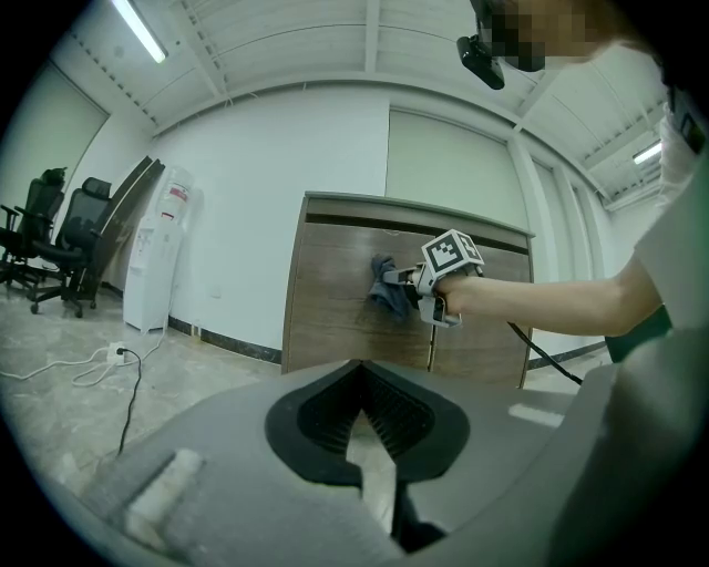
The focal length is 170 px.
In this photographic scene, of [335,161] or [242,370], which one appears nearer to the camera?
[242,370]

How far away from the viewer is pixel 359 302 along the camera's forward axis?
397 mm

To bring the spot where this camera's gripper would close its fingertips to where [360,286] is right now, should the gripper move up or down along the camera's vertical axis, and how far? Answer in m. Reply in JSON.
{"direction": "up", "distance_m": 0.042}

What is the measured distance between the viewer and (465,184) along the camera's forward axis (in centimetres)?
118.5

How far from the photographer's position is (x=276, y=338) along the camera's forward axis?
0.907 m

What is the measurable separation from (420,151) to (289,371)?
180.9cm

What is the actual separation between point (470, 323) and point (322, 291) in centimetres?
39.8

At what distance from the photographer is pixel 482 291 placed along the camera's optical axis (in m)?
0.229

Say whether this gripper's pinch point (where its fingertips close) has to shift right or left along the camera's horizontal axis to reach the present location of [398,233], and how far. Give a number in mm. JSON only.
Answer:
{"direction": "right", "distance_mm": 103}

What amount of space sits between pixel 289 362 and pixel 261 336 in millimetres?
679

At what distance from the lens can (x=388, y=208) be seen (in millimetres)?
422

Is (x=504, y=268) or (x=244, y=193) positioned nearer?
(x=504, y=268)

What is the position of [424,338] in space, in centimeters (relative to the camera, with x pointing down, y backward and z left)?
(14.3, -38.9, -17.4)

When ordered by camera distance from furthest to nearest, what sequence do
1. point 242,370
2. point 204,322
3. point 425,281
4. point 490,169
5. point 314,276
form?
point 490,169
point 204,322
point 242,370
point 314,276
point 425,281

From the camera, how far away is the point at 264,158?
1.035 meters

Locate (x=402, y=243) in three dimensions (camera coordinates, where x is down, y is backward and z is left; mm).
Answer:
(-100, -415, -121)

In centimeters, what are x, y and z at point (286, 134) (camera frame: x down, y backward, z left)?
(-123.6, -106.3, 58.1)

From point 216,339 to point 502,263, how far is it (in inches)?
60.46

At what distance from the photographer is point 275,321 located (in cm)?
91.7

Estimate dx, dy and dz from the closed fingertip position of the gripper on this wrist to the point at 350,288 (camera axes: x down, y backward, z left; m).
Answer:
(-0.037, -0.290, 0.020)

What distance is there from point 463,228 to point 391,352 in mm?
397

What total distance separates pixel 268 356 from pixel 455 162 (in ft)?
7.051

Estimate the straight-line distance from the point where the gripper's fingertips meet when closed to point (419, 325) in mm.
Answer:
325

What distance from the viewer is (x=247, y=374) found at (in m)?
0.685

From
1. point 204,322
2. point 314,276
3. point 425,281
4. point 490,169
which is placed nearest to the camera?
point 425,281

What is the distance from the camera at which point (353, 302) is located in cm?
39.7

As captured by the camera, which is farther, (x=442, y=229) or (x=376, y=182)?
(x=376, y=182)
